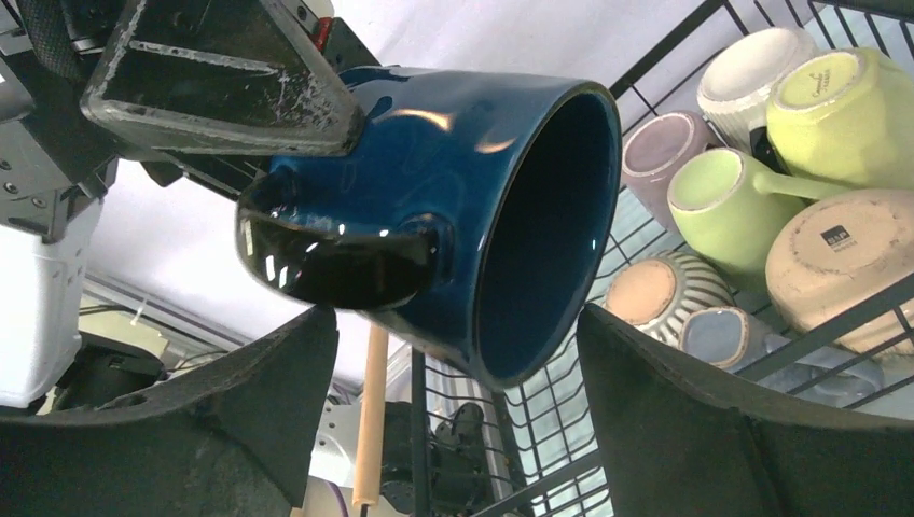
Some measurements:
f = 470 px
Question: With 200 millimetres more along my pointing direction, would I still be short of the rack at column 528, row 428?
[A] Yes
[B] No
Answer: B

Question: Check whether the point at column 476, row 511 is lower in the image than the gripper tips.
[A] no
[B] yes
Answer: B

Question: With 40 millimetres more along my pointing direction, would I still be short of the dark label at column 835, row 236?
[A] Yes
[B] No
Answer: A

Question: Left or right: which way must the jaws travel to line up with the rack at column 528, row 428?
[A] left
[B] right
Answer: B

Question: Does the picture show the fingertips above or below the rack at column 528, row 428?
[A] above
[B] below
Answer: A

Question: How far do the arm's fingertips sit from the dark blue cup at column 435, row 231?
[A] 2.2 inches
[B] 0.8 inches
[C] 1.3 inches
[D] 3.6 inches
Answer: A

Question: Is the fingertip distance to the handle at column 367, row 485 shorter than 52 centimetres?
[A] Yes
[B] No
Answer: A

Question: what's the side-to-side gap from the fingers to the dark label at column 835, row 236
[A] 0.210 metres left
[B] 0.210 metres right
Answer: B

